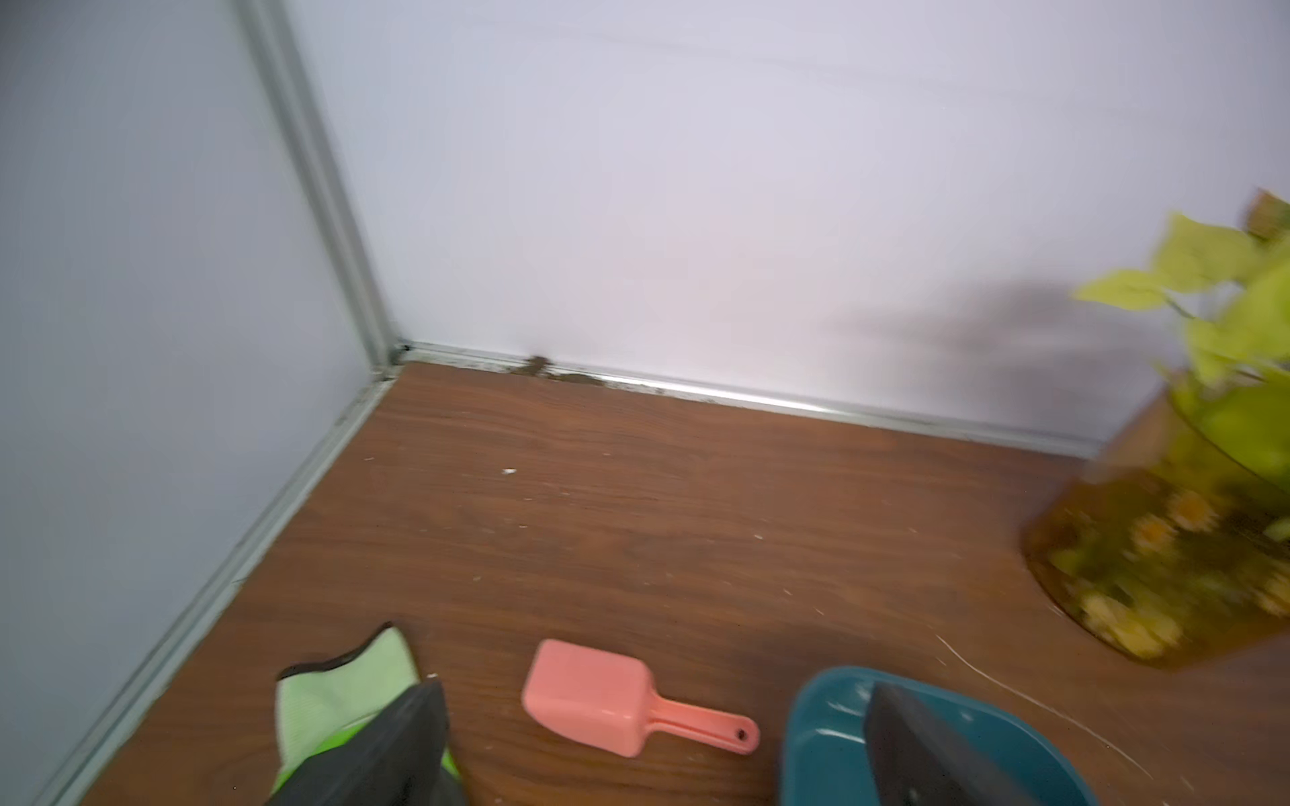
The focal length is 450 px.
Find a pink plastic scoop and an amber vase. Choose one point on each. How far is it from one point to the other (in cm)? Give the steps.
Pink plastic scoop: at (593, 698), depth ≈ 27.8 cm
Amber vase: at (1157, 549), depth ≈ 32.5 cm
Offset across the image ≈ 40.9 cm
Depth offset = 32.5 - 27.8 = 4.7 cm
Total distance = √(offset across the image² + depth offset²) = √(40.9² + 4.7²) = 41.2 cm
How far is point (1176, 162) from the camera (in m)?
0.377
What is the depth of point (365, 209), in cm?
47.4
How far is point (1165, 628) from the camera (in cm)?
34.2
